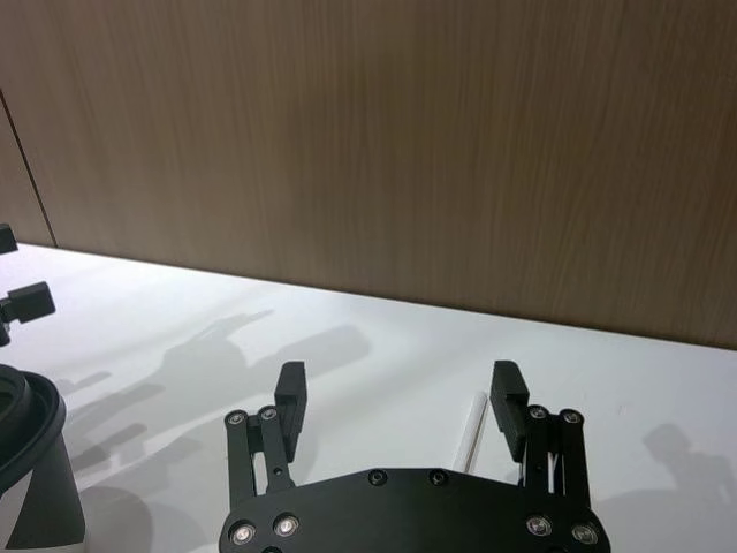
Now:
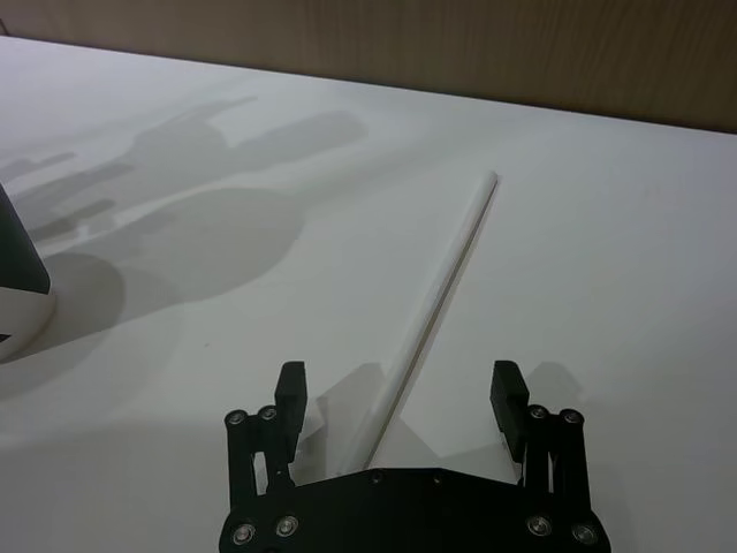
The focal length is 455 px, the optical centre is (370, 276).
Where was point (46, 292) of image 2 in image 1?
[81, 540]
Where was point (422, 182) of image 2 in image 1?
[423, 402]
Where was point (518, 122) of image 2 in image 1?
[504, 336]
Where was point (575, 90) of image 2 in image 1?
[550, 306]
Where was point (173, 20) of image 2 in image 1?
[204, 242]
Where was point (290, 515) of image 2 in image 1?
on the gripper
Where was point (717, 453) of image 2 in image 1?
out of view
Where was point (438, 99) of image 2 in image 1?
[432, 313]
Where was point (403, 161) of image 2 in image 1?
[406, 380]
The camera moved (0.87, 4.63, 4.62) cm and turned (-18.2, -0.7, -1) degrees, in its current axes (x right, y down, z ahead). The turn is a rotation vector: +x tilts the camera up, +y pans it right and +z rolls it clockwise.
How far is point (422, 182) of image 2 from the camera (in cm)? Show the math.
Match in image 1: (423, 402)
Lens distortion: small
With the camera's turn undone = (423, 402) rotated by (18.2, 0.7, 1) degrees = (426, 255)
Parallax in y = 255 - 182 = 73 px
Pixels from centre = 255 - 276 = -21 px
Depth = (focal length * move down - pixels from centre * move ahead) / parallax = (455 * 4.63 - (-21) * 4.62) / 73 = (2106.65 - (-97.02)) / 73 = 2203.67 / 73 = 30.2 cm
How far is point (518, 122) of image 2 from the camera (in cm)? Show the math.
Match in image 1: (504, 336)
Lens distortion: small
With the camera's turn undone = (504, 336) rotated by (18.2, 0.7, 1) degrees = (511, 193)
Parallax in y = 193 - 122 = 71 px
Pixels from centre = 193 - 276 = -83 px
Depth = (focal length * move down - pixels from centre * move ahead) / parallax = (455 * 4.63 - (-83) * 4.62) / 71 = (2106.65 - (-383.46)) / 71 = 2490.11 / 71 = 35.1 cm
